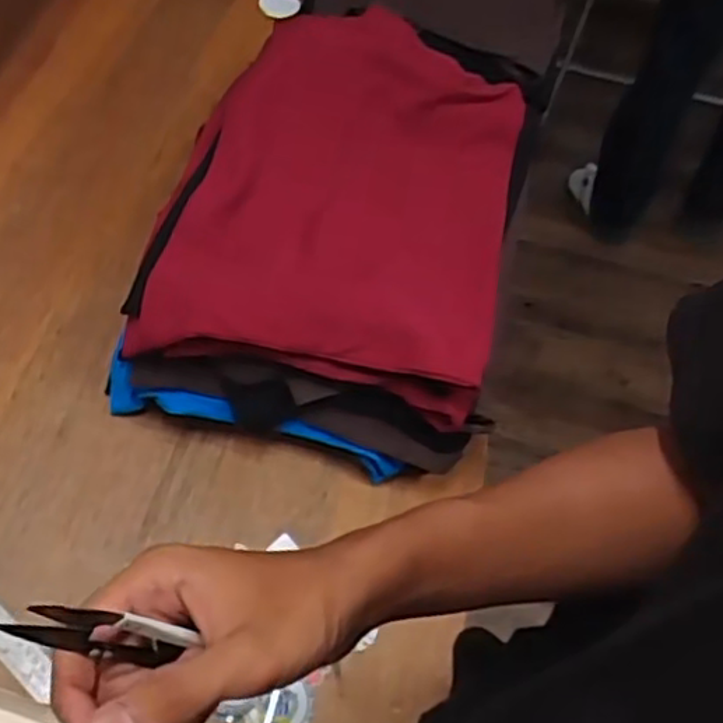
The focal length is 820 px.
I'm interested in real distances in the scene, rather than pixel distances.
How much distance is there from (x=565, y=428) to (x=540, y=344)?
0.21 meters

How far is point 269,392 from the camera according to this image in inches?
29.81

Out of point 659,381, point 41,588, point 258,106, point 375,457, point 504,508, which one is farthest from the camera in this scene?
point 659,381

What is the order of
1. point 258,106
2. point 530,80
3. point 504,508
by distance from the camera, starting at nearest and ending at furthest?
1. point 504,508
2. point 258,106
3. point 530,80

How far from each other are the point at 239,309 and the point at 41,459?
251 millimetres

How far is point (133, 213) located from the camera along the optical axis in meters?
0.93

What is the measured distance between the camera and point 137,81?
1.09 m

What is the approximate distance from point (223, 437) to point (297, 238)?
212 mm

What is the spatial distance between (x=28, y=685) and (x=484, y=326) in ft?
1.66

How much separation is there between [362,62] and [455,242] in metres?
0.24

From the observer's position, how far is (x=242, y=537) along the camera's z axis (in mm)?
763

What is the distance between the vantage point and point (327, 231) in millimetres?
836

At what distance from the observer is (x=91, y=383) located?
31.35 inches

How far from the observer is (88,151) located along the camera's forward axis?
41.13 inches

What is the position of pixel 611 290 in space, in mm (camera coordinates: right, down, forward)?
(568, -165, 1979)

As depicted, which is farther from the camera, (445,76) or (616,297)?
(616,297)

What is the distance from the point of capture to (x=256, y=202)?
0.84 meters

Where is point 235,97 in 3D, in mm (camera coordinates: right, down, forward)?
(-141, -296, 903)

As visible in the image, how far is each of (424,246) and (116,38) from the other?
1.833 feet

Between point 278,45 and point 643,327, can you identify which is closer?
point 278,45

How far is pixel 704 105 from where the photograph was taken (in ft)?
7.19

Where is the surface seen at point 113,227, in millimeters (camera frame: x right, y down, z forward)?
(-284, -154, 911)

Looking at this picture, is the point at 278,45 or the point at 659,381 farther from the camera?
the point at 659,381
